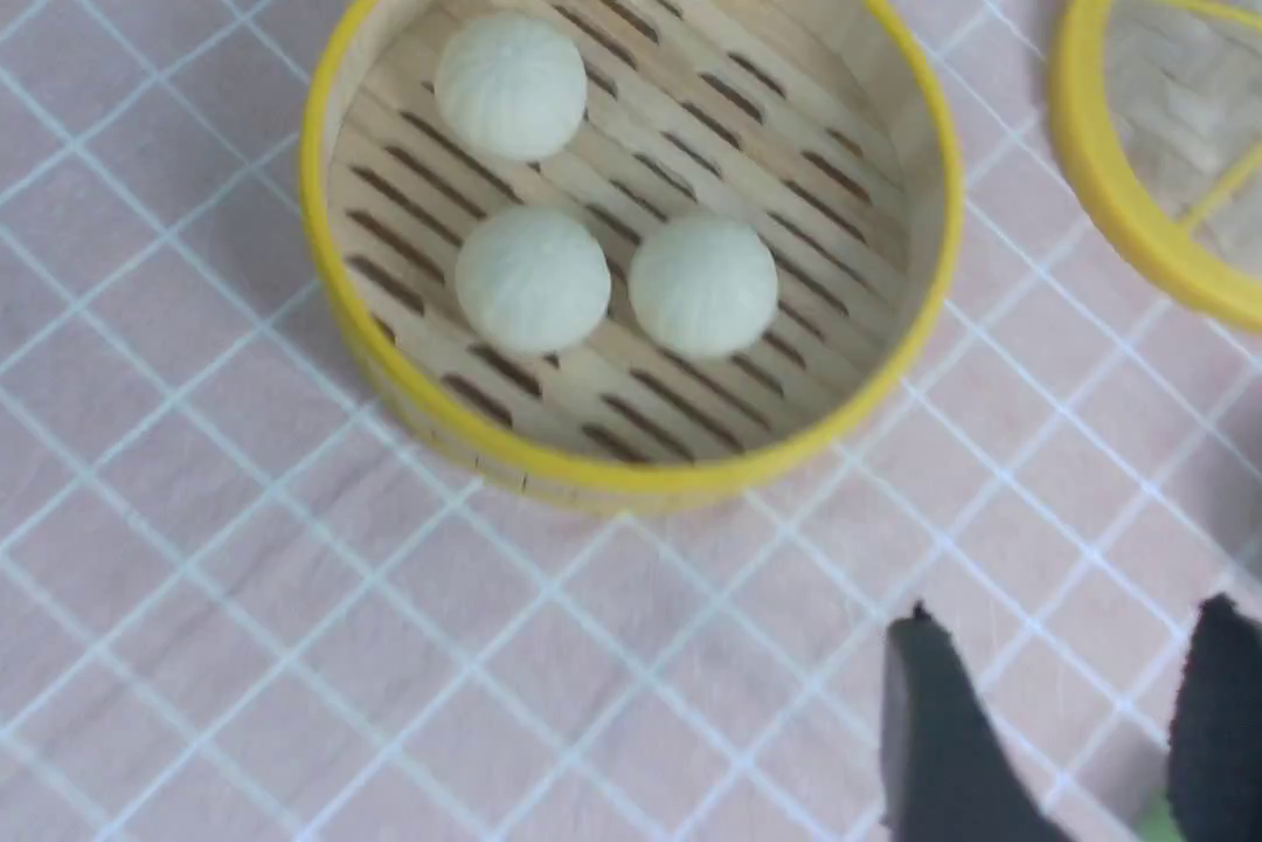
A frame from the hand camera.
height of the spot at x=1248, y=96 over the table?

It's 21 millimetres up.

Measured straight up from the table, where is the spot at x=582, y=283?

It's 60 millimetres up.

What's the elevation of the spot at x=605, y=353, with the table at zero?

It's 33 millimetres up.

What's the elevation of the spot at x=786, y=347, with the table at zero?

Its height is 29 millimetres.

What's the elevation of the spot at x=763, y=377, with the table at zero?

Its height is 29 millimetres.

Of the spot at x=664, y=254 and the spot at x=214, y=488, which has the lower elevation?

It's the spot at x=214, y=488.

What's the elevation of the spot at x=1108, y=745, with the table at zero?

Its height is 0 millimetres.

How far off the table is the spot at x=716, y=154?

It's 32 millimetres up.

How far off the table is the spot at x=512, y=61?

Its height is 65 millimetres.

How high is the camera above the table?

The camera is at 388 millimetres.

